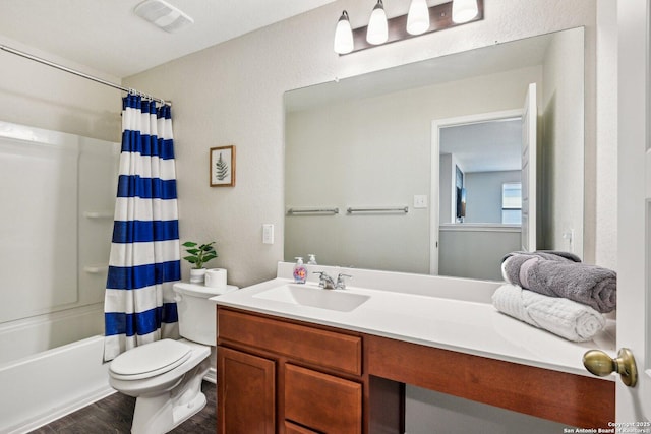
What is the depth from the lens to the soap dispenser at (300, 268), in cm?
172.7
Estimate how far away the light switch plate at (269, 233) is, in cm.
194.0
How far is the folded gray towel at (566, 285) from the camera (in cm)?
89.6
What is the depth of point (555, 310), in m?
0.918
